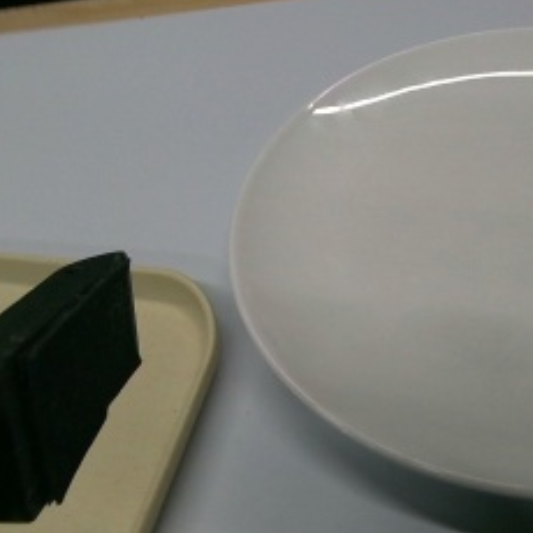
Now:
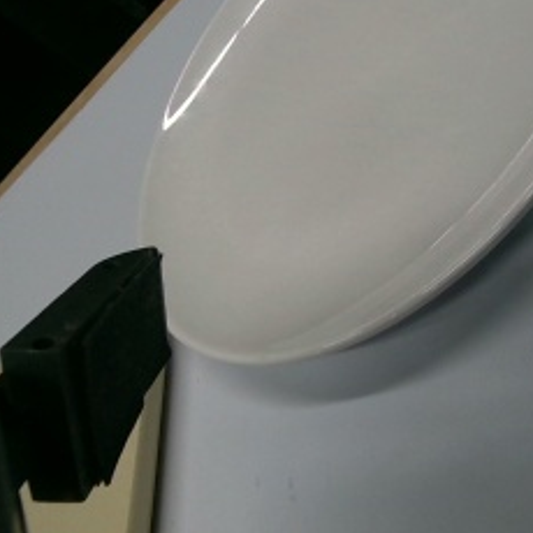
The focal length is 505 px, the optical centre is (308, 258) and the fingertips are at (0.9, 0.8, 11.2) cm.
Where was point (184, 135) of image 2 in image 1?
[327, 132]
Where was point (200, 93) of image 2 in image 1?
[371, 106]
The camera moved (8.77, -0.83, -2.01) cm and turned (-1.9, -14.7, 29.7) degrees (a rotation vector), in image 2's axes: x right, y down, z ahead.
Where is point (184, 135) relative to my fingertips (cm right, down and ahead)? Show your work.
Same point in image 1: (327, 132)
Lens distortion: small
Corrected for the turn = (327, 132) rotated by (1.9, 14.7, -29.7) degrees = (382, 85)
Disparity in x = 382 - 184 = 198 px
Pixels from centre = 382 - 308 = 74 px
Depth = (focal length · move right - pixels from centre · move ahead) / disparity = (505 · 8.77 - 74 · (-2.01)) / 198 = (4428.85 - (-148.74)) / 198 = 4577.59 / 198 = 23.1 cm
Right of the camera = (x - centre x) · depth / focal length = (184 - 308) · 23.1 / 505 = -5.7 cm
Down from the camera = (y - centre y) · depth / focal length = (135 - 258) · 23.1 / 505 = -5.6 cm
From the fingertips = (right, down, depth) - fingertips = (-5.7, -5.6, 23.1) - (0.9, 0.8, 11.2) = (-6.6, -6.4, 11.9) cm
Would the fingertips close on that exact spot? no
